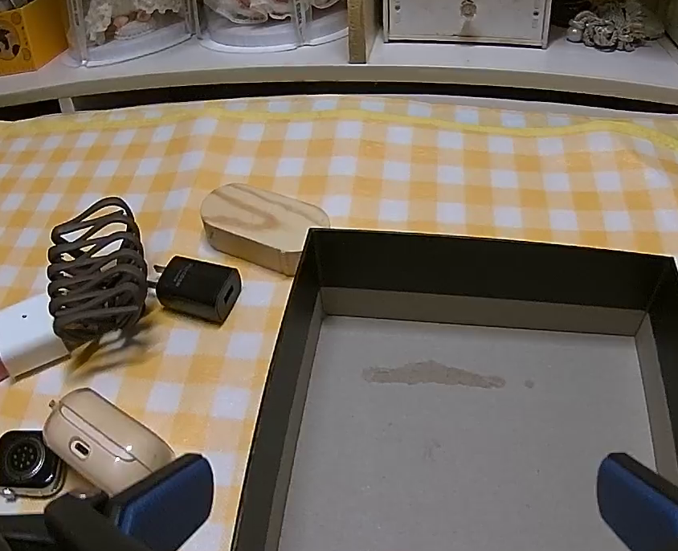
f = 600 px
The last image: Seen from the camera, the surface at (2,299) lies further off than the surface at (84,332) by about 5.2 cm.
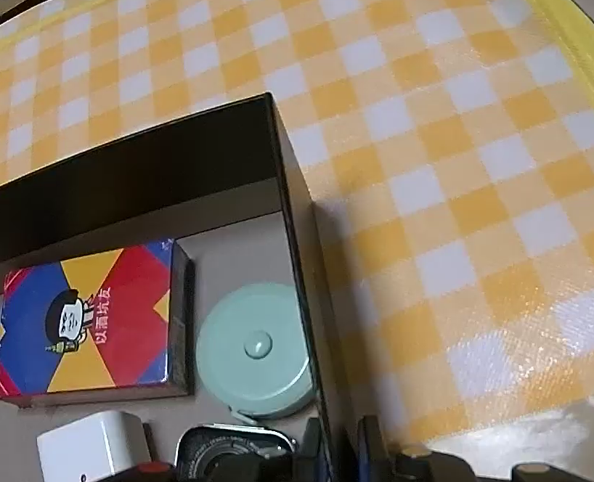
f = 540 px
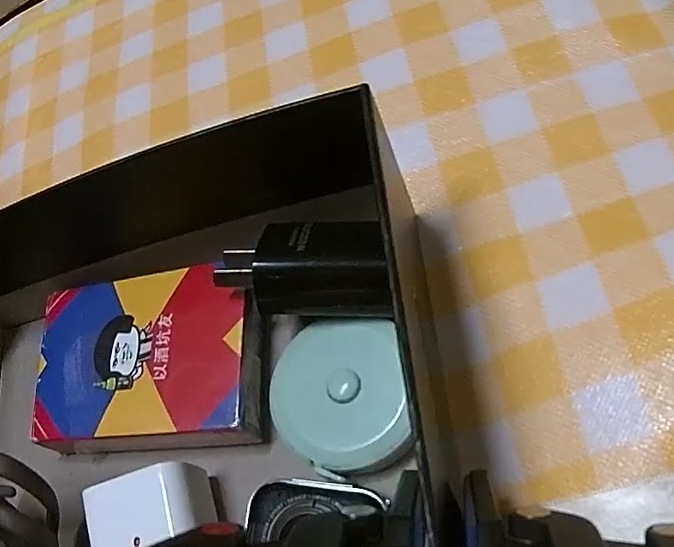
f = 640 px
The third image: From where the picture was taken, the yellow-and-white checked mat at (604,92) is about 21.3 cm away.
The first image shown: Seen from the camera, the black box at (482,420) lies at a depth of 30.2 cm.
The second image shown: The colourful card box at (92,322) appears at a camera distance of 20.6 cm.
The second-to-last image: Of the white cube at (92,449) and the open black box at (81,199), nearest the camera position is the white cube.
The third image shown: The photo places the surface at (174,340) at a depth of 20.9 cm.
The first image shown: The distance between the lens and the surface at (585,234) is 38.8 cm.
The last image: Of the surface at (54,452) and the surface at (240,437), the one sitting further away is the surface at (54,452).
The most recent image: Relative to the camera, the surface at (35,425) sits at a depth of 21.4 cm.
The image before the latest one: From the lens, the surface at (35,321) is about 21.3 cm away.
